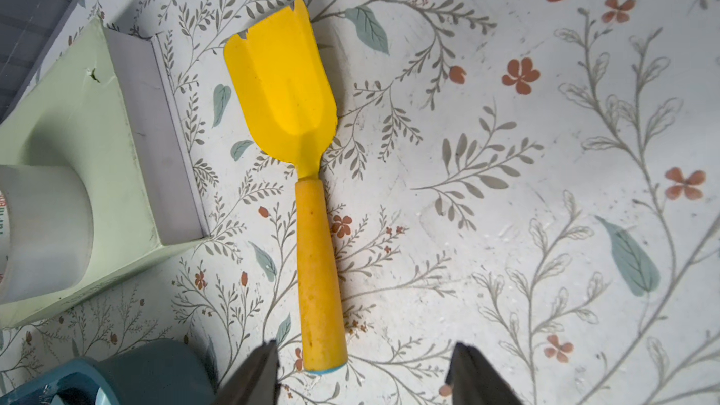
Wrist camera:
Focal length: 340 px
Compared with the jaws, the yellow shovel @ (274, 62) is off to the left.
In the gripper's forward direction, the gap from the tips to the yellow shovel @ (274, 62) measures 0.16 m.
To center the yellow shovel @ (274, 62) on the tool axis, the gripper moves 0.06 m left and 0.05 m up.
